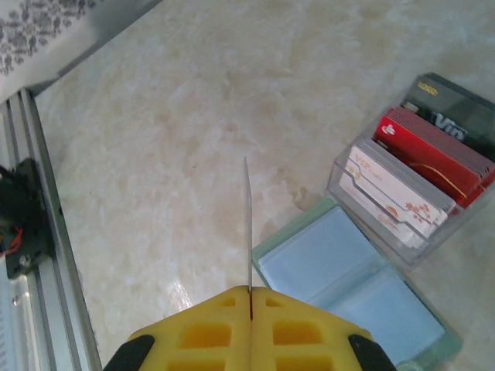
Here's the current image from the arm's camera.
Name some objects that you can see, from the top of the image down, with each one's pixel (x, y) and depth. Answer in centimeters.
black card box: [469, 117]; 22.6 cm
red card pack: [455, 168]; 21.7 cm
white card pack: [409, 206]; 23.5 cm
clear plastic box: [407, 257]; 25.8 cm
aluminum rail: [45, 323]; 36.1 cm

